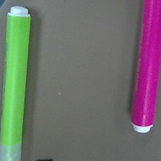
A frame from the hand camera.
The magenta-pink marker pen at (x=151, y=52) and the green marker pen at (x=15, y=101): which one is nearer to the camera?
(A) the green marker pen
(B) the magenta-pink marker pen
B
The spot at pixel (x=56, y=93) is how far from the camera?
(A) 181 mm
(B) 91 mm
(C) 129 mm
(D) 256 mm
D
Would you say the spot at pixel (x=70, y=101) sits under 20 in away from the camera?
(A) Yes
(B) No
A
